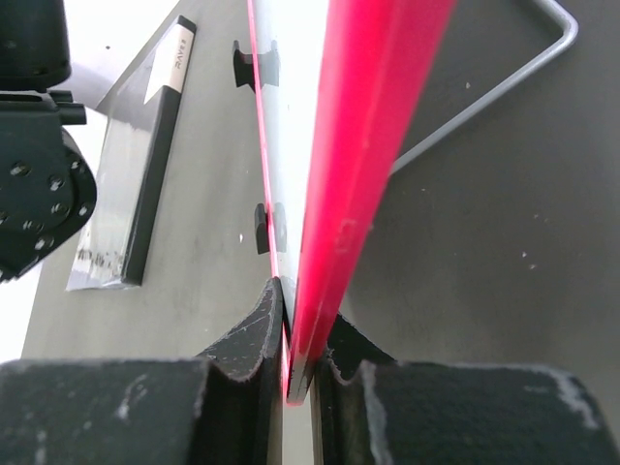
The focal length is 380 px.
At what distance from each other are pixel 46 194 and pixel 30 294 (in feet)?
2.226

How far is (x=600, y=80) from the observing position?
5.27 inches

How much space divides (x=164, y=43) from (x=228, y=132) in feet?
0.708

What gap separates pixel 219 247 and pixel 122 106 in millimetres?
377

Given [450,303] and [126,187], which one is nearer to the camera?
[450,303]

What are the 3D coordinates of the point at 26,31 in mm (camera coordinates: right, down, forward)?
(-125, -90, 166)

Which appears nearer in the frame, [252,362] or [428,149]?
[252,362]

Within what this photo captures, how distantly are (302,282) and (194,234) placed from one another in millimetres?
265

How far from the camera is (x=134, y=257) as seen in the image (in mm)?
362

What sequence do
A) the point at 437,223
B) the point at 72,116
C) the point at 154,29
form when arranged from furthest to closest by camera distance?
the point at 154,29 > the point at 72,116 > the point at 437,223

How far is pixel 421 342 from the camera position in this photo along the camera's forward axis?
156 millimetres

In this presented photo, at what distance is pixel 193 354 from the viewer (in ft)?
0.893

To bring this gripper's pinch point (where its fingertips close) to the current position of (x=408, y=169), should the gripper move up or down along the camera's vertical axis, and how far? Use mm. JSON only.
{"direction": "up", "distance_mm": 52}

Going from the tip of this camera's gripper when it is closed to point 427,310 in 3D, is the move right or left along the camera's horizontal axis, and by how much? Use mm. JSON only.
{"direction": "right", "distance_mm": 53}

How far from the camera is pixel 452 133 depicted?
17.0cm

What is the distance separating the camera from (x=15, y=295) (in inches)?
27.29

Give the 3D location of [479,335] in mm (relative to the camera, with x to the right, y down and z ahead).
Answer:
(63, 38, 142)

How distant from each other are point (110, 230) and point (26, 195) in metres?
0.263

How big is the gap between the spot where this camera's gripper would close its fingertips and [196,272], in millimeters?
172

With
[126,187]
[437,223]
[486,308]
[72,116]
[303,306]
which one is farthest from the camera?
[126,187]

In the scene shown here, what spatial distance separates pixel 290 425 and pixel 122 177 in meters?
0.439

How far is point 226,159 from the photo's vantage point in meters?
0.309

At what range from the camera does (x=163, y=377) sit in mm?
34

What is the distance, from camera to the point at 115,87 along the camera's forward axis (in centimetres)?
64.0

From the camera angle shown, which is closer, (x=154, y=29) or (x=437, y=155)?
(x=437, y=155)

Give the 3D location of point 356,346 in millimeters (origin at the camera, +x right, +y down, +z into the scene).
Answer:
(10, 25, 85)

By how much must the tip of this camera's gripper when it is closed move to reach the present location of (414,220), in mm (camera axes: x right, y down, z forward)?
(51, -27, 24)
